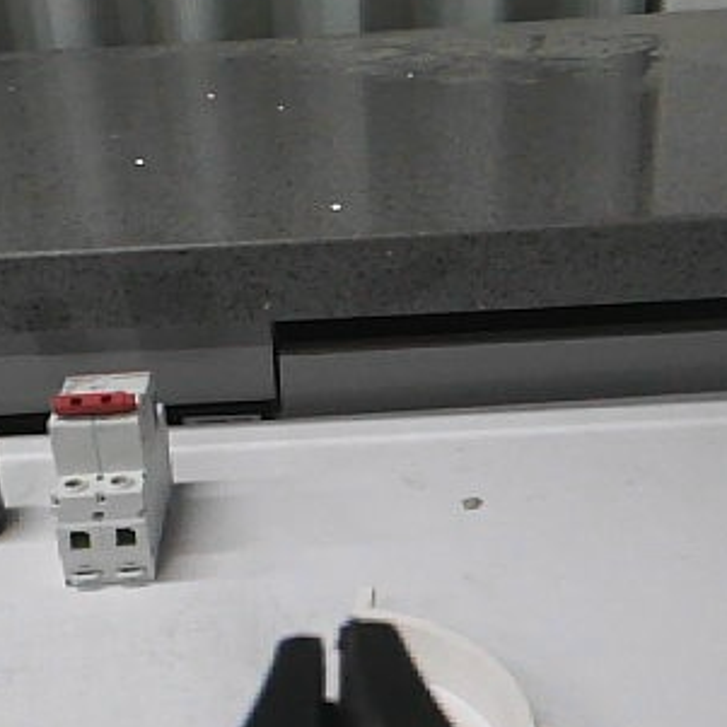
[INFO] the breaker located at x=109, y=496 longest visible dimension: 80 mm
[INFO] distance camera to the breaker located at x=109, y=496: 446 mm
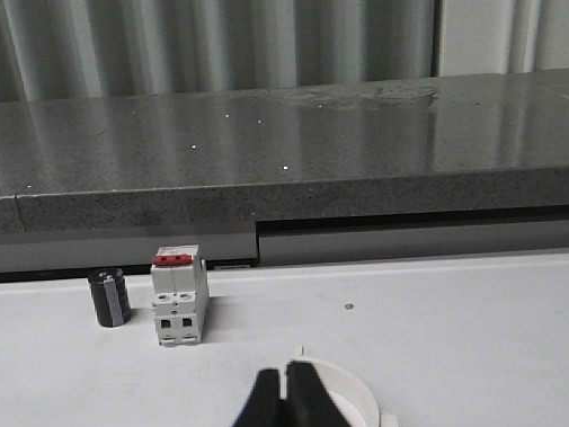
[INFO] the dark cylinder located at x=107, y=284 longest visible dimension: 51 mm
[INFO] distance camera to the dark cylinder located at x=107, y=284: 472 mm
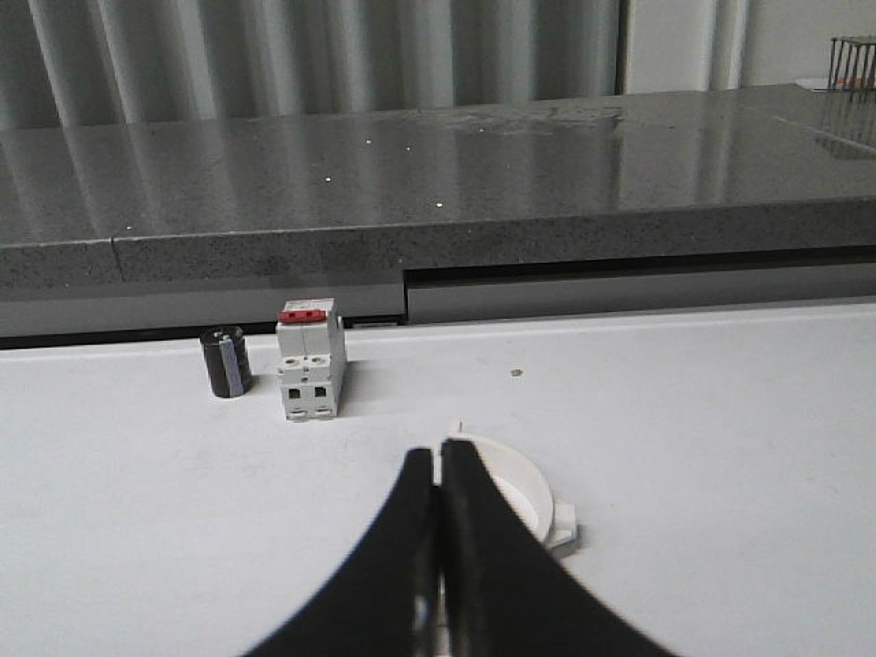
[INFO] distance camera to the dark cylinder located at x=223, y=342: 473 mm
